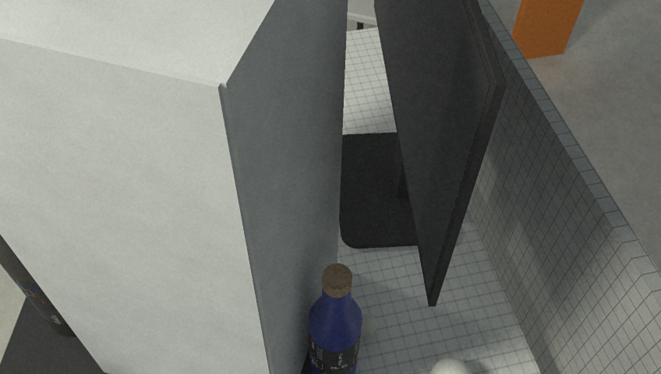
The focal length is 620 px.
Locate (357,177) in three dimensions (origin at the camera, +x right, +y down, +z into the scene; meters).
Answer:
(0.042, -0.015, 0.977)

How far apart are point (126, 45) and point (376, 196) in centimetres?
66.1

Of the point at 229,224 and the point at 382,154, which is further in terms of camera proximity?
the point at 382,154

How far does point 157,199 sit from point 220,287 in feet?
0.356

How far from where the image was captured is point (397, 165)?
0.932 metres

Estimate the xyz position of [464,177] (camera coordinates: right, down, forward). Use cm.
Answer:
(11.3, -0.8, 52.2)

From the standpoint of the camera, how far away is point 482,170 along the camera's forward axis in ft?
3.248

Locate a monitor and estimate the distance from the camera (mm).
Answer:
(433, 132), 633 mm

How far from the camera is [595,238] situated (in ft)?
2.309

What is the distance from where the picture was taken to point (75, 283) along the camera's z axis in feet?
1.884

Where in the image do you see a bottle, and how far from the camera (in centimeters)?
(334, 324), 65.8 centimeters

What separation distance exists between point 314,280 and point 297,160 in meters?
0.264

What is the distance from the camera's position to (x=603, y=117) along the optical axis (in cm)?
238.5

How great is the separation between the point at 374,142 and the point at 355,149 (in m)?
0.034

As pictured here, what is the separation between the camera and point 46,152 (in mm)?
404

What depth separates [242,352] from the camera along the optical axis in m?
0.586

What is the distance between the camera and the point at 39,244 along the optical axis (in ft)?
1.732

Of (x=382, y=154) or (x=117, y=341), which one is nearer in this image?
(x=117, y=341)

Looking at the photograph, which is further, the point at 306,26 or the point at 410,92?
the point at 410,92
